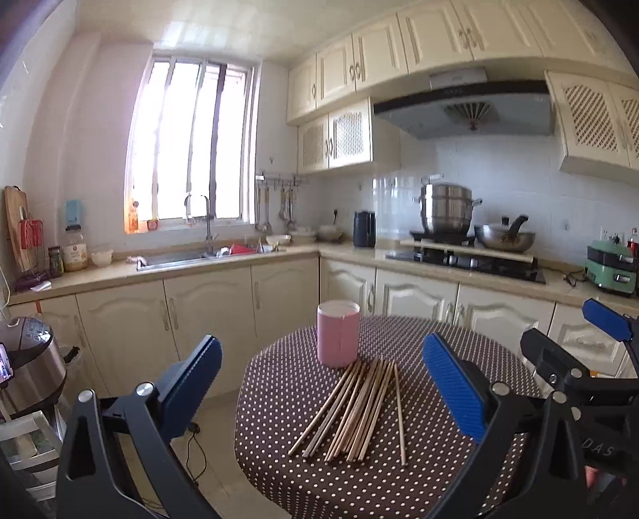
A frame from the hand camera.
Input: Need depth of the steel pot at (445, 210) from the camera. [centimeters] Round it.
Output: Approx. 105 centimeters.
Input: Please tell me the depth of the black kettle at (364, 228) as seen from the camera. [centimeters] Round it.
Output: Approx. 151 centimeters.
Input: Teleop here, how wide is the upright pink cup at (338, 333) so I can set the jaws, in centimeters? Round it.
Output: Approx. 8 centimeters.
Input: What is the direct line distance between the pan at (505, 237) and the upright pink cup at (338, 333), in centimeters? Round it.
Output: Approx. 84 centimeters.
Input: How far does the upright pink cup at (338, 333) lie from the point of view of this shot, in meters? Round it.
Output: Approx. 0.44 meters.
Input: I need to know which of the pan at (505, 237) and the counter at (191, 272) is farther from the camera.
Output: The counter.
